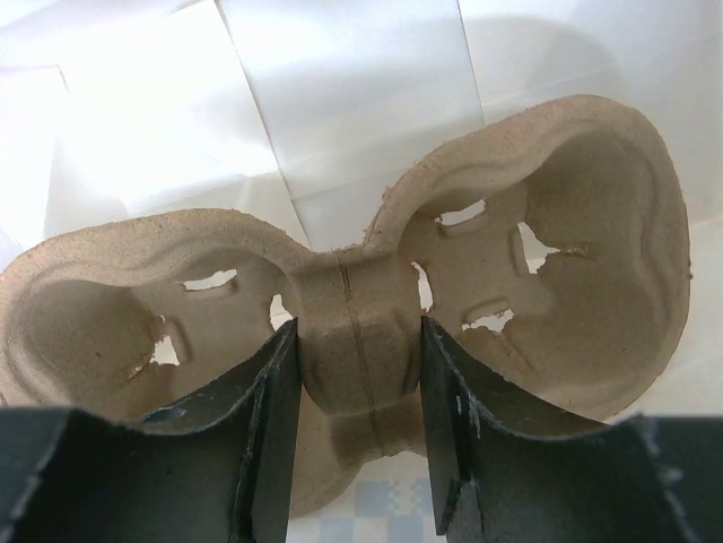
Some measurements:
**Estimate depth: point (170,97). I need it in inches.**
Roughly 8.1 inches from the viewpoint.

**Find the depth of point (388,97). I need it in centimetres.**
Depth: 19.3 centimetres.

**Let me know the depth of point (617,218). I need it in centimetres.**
About 13.6 centimetres.

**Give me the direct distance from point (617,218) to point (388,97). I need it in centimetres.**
Approximately 10.7 centimetres.

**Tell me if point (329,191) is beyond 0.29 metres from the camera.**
no

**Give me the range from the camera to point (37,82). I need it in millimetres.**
212 millimetres or so.

